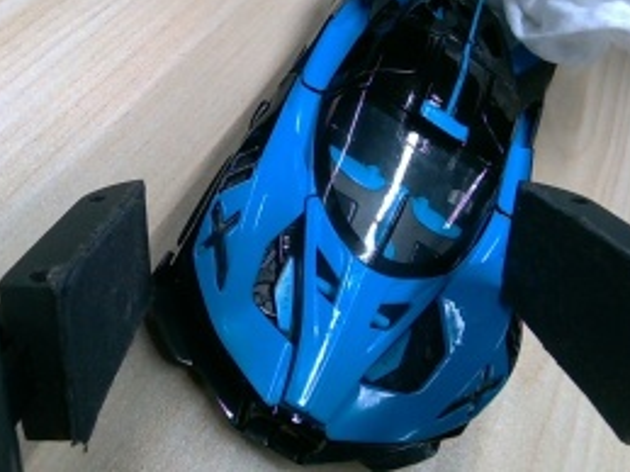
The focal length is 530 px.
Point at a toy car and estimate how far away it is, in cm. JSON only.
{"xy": [336, 319], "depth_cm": 8.4}
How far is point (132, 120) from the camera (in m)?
0.130
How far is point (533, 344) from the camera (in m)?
0.127
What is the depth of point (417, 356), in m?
0.087
